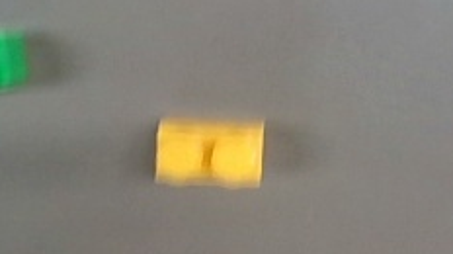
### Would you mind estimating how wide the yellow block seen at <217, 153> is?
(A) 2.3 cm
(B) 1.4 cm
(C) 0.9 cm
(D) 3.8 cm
(D)

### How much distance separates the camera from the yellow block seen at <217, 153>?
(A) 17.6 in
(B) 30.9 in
(A)

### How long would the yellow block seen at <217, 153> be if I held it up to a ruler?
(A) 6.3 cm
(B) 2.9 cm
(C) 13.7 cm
(A)

